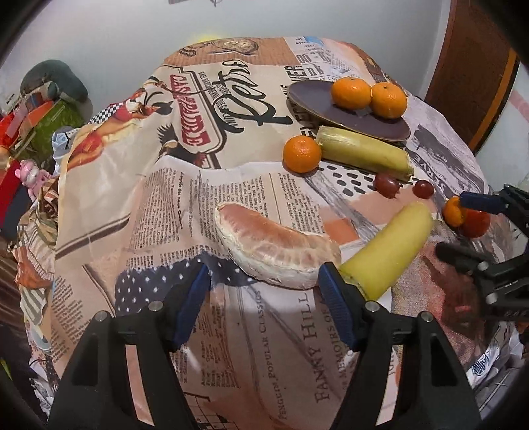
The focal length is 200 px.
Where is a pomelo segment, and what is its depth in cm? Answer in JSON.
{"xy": [274, 250], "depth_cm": 12.8}
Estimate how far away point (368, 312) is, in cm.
7.1
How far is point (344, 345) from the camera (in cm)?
10.1
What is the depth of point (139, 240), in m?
0.151
